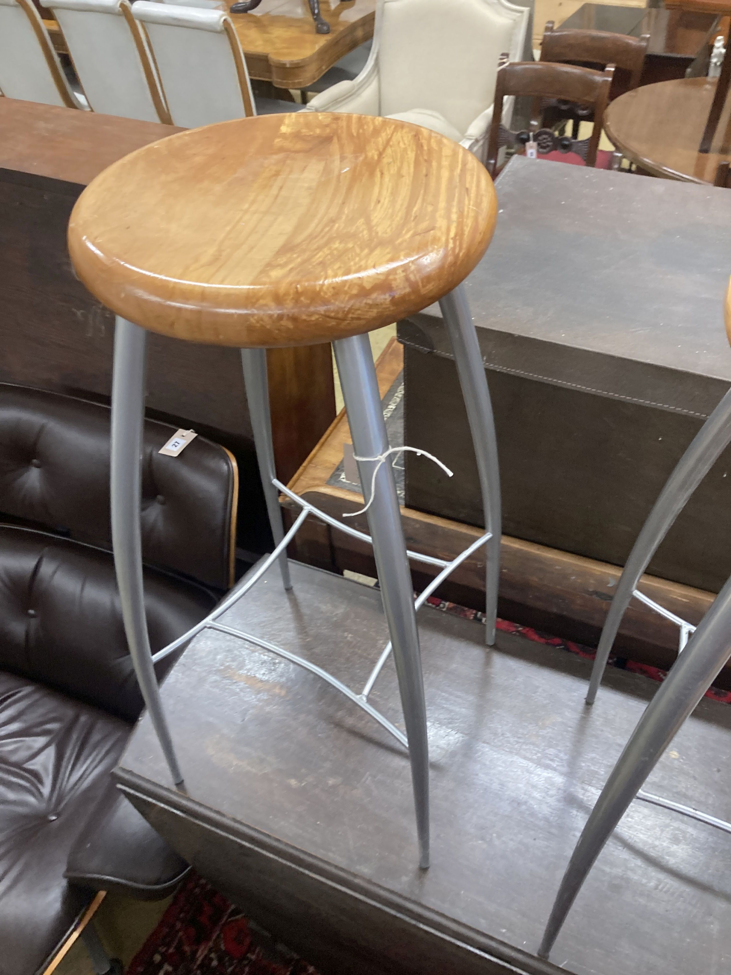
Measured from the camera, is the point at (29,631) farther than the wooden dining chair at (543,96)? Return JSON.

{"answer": false}

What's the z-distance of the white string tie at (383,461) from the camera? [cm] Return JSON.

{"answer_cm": 82.6}

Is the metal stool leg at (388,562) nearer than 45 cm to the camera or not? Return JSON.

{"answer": false}

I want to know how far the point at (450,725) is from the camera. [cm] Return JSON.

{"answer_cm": 142.2}

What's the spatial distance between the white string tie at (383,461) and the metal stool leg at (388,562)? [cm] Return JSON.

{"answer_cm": 10.6}

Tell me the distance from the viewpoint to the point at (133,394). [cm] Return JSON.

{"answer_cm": 91.2}

